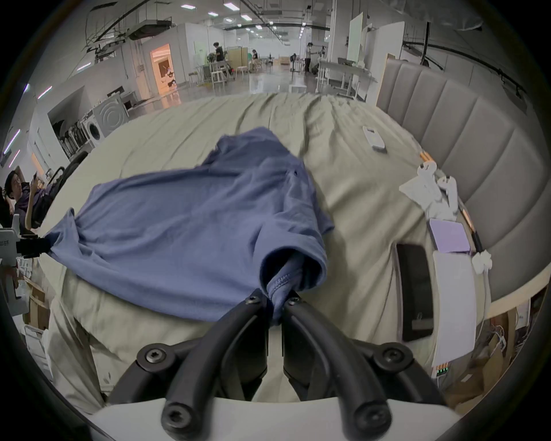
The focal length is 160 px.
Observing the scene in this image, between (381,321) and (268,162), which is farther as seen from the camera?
(268,162)

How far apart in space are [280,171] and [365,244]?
185 mm

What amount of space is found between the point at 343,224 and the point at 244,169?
196mm

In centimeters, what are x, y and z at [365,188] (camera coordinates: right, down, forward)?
(17.8, -6.4, 28.9)

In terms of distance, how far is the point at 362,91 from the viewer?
7.723ft

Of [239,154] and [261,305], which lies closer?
[261,305]

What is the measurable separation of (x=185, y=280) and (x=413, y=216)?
15.92 inches

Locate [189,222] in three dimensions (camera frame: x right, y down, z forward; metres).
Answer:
(-0.129, 0.003, 0.223)

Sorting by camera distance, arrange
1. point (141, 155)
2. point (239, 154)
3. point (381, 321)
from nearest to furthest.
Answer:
1. point (381, 321)
2. point (239, 154)
3. point (141, 155)

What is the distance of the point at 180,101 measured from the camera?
284.7 centimetres

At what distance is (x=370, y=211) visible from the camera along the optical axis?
10.10 inches

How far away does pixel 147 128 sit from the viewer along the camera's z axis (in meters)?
0.54

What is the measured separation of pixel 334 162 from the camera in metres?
0.33

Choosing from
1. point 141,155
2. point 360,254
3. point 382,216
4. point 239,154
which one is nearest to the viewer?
point 360,254

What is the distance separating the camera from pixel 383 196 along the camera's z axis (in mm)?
278

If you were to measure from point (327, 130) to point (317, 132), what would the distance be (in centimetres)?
4.0

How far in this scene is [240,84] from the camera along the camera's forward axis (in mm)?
3254

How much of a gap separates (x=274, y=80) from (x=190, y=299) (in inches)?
200.76

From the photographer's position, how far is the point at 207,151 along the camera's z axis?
0.36 metres

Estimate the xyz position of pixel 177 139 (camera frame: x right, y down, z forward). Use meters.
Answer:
(-0.314, -0.258, 0.417)

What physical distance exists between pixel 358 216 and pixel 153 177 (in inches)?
16.05

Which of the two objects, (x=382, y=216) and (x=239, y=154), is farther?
(x=239, y=154)

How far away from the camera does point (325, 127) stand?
0.44 meters
